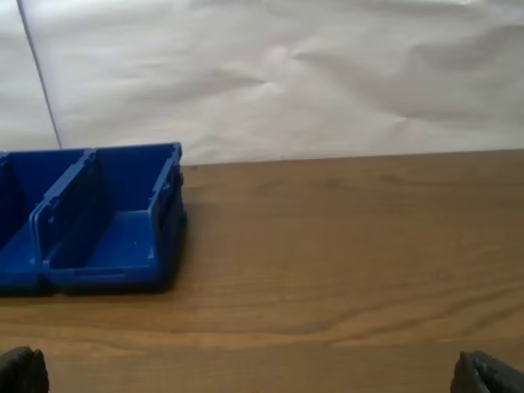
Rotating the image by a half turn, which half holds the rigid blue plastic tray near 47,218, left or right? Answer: right
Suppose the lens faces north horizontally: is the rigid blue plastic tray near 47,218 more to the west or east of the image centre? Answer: west
